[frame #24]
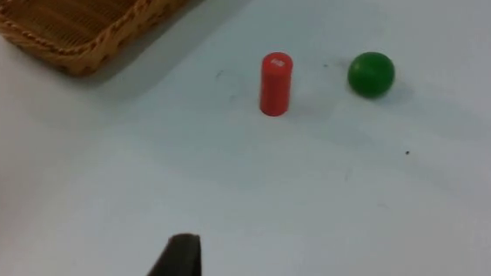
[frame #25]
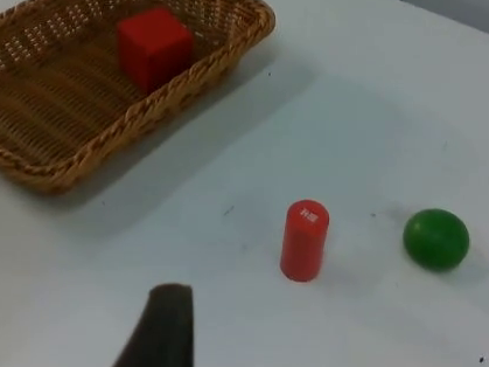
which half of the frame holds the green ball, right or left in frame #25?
Right
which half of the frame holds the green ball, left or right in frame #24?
Right
